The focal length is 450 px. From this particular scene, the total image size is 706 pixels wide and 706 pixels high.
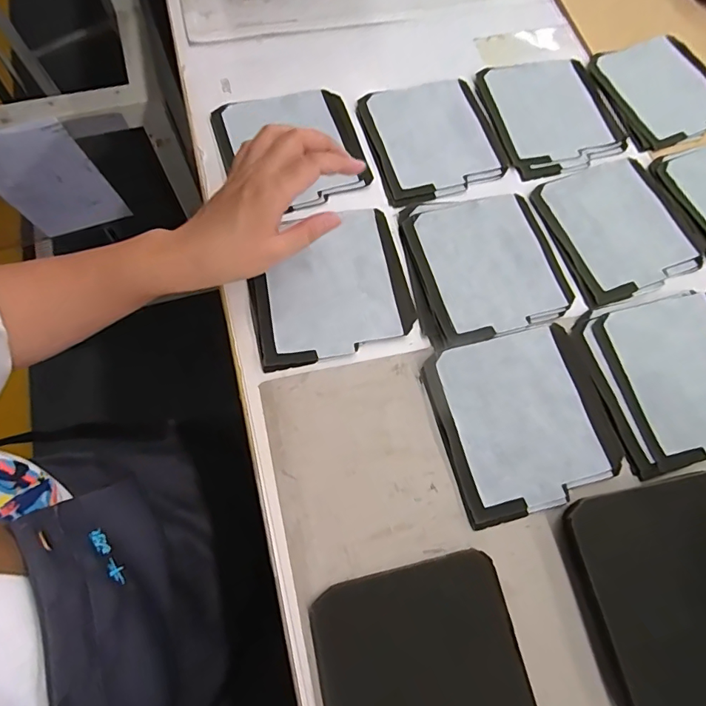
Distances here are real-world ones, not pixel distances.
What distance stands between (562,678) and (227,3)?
711 millimetres

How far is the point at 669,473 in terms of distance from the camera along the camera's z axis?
35.4cm

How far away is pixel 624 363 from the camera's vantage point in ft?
1.277

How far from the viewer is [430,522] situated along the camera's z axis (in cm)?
34.0

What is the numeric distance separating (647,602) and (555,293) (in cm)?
24.6

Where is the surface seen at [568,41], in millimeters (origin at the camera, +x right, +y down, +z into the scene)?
(246, -354, 517)

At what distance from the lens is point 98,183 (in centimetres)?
72.2

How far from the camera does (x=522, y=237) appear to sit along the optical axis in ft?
1.390

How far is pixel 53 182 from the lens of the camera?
0.689 metres

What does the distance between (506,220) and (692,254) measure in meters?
0.178

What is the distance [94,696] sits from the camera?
0.783 ft

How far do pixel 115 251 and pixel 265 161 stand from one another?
0.129m

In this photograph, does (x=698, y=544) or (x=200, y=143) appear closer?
(x=698, y=544)

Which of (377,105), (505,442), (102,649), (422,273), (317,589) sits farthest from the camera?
(377,105)

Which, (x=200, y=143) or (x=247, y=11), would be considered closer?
(x=200, y=143)

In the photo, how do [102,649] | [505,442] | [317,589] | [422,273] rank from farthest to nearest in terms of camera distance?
[422,273] → [505,442] → [317,589] → [102,649]

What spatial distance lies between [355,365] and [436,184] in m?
0.207

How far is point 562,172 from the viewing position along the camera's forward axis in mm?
464

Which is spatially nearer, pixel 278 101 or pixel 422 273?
pixel 422 273

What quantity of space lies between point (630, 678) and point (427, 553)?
14.8cm

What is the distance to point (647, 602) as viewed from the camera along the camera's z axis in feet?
1.042

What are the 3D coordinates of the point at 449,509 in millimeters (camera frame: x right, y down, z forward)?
(73, 119, 345)

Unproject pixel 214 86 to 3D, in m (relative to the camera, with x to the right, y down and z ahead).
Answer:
(-0.143, -0.275, 0.468)
